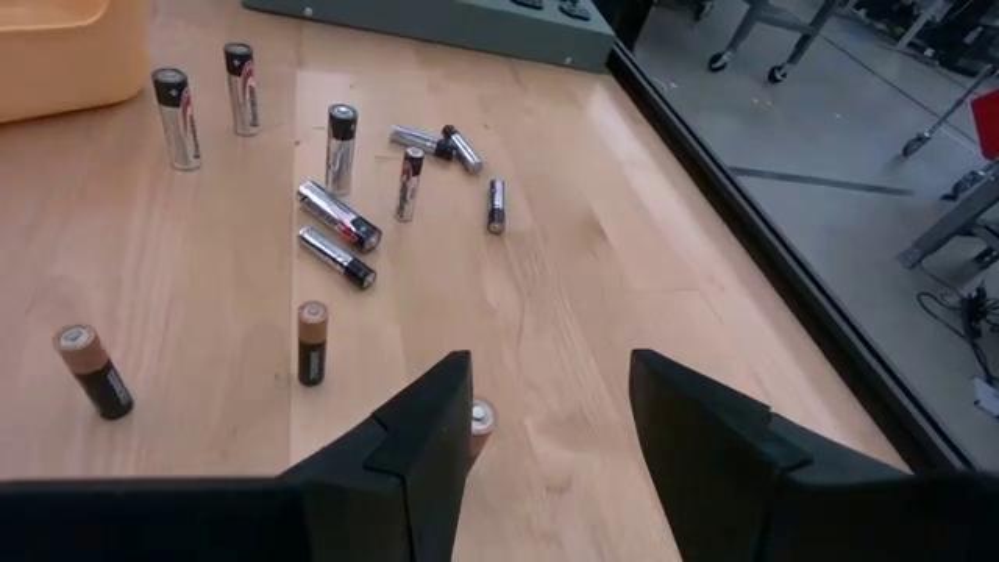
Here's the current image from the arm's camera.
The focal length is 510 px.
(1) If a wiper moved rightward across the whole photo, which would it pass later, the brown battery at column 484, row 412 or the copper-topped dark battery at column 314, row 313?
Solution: the brown battery
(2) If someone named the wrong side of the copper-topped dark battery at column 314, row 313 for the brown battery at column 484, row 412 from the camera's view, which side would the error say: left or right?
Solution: left
